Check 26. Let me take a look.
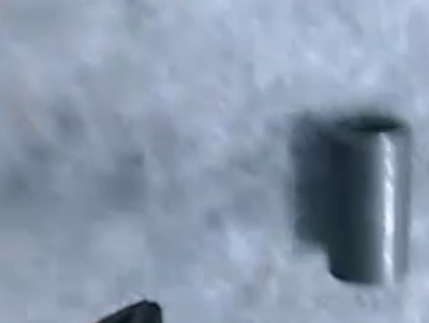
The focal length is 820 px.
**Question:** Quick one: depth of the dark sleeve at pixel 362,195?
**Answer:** around 6.8 inches

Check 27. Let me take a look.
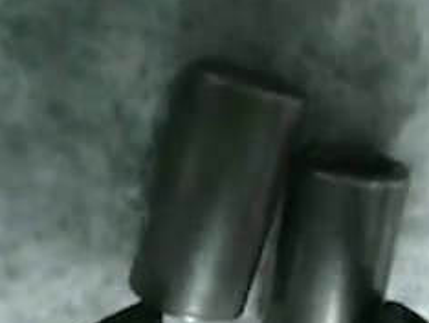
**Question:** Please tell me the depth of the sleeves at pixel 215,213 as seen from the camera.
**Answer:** around 4.3 inches

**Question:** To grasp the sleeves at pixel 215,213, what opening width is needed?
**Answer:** around 0.7 inches

